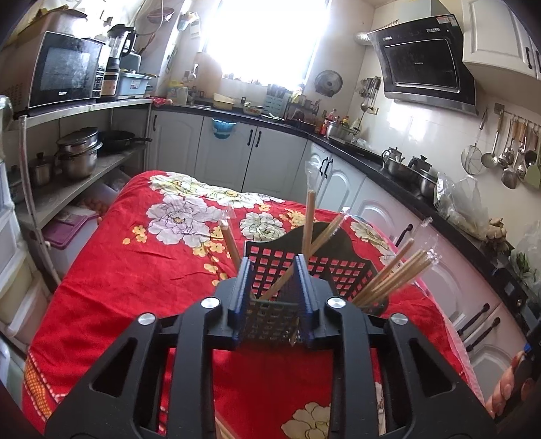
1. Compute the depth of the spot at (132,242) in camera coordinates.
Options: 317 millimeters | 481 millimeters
317 millimeters
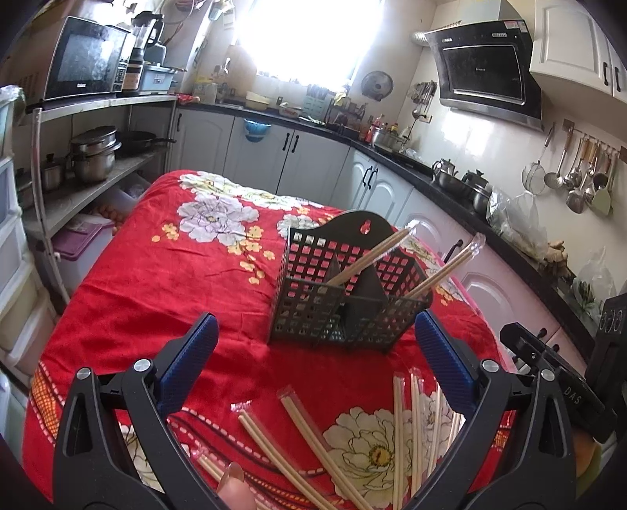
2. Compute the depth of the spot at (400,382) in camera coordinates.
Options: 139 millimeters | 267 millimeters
267 millimeters
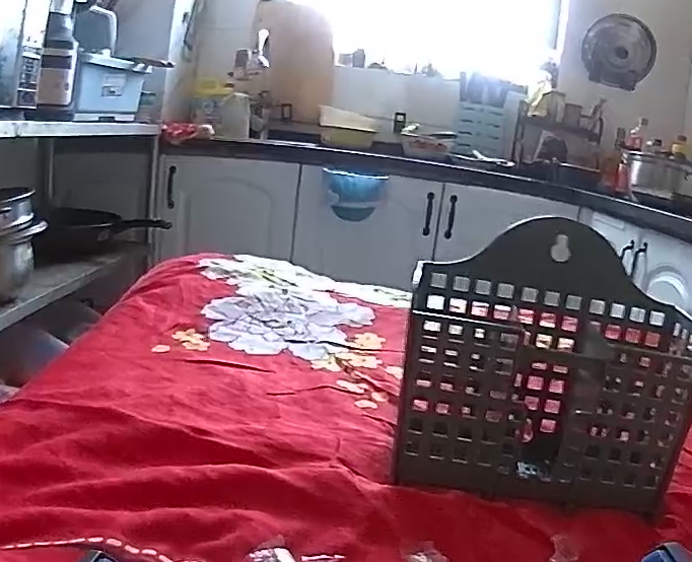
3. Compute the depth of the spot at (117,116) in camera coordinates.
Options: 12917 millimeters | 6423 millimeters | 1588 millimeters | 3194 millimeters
1588 millimeters
